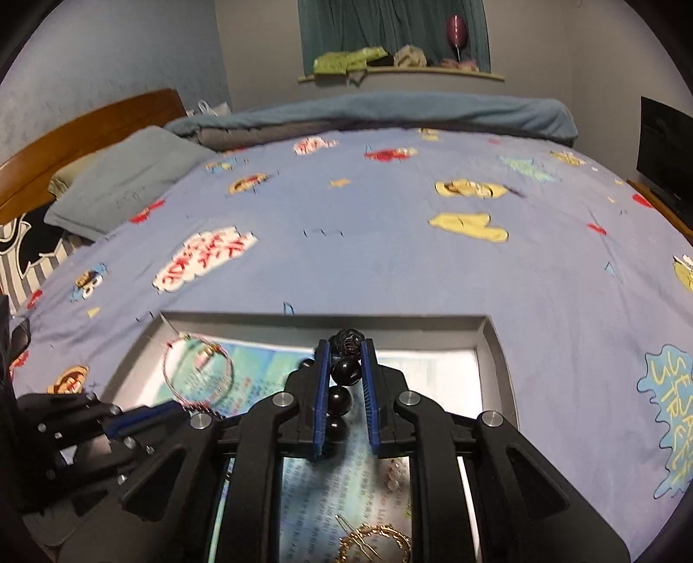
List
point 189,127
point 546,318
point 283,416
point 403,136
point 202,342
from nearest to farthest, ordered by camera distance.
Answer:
point 283,416, point 546,318, point 202,342, point 403,136, point 189,127

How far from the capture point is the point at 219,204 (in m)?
0.51

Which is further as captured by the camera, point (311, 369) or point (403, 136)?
point (403, 136)

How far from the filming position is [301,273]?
27.7 cm

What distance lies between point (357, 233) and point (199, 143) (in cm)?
110.2

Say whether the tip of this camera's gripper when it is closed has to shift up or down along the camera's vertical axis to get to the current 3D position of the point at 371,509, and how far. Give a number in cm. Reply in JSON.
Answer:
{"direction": "down", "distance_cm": 8.3}

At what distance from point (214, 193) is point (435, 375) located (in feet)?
2.04

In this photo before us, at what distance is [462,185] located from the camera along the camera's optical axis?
397mm

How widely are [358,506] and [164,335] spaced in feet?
0.77

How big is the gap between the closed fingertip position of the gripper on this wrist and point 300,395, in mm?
50

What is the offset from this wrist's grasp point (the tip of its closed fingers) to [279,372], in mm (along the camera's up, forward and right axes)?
(-29, 57, -48)

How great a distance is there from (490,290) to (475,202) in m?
0.19

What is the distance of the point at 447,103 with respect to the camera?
77.3 centimetres

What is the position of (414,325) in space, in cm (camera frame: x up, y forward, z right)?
(-2.6, 16.5, 4.5)

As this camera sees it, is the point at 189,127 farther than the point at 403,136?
Yes

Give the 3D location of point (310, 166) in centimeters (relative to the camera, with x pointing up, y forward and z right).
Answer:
(27.9, 58.6, -7.6)

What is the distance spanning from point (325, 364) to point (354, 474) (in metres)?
0.08

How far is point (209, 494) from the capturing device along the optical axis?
0.153ft

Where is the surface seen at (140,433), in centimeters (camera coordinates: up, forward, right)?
(-8.5, 10.0, -11.5)

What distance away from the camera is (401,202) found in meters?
0.37

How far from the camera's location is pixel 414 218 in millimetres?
327

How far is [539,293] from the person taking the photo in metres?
0.20

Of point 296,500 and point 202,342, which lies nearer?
point 296,500

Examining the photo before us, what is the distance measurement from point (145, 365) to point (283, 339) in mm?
152

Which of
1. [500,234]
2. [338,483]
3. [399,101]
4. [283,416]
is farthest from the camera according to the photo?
[399,101]

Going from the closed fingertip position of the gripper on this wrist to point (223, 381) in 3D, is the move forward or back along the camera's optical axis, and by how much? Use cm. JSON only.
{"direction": "forward", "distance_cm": 5.8}

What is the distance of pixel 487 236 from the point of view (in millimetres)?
274
